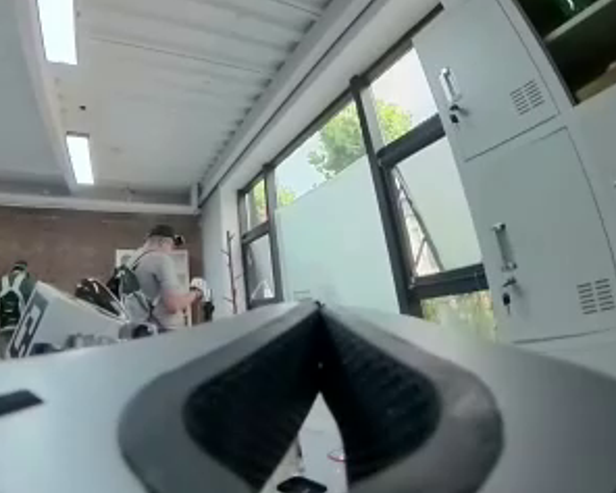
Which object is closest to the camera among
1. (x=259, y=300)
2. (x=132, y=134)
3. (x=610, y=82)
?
(x=610, y=82)

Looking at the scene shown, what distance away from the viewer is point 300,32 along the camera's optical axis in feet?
6.33

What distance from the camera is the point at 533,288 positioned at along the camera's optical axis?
2.034 feet

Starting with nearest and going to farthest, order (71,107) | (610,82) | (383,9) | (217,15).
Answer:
(610,82), (383,9), (217,15), (71,107)

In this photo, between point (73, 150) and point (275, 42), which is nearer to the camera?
point (275, 42)

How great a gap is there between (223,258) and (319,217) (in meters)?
1.89

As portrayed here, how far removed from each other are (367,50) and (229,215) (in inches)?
113.86

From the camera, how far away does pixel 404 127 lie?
185.8 cm

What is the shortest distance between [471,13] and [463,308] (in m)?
1.48

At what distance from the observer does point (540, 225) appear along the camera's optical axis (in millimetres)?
591

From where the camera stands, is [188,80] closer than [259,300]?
Yes

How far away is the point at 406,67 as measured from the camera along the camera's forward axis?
69.56 inches

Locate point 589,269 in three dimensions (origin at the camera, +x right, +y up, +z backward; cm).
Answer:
(55.5, -8.2, -51.1)

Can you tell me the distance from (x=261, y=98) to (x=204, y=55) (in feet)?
2.35

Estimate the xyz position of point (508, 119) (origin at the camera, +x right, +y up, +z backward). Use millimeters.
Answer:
(477, 277, -612)

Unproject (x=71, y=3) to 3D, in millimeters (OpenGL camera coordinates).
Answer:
(-1197, 1068, -1035)

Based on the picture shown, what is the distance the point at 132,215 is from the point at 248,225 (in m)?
1.74

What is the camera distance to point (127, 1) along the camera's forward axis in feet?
4.67

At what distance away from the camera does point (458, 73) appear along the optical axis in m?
0.70

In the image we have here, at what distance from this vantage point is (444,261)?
1719mm

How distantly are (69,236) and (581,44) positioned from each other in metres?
5.17

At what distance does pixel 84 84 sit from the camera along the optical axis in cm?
209.1

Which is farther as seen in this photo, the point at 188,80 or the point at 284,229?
the point at 284,229
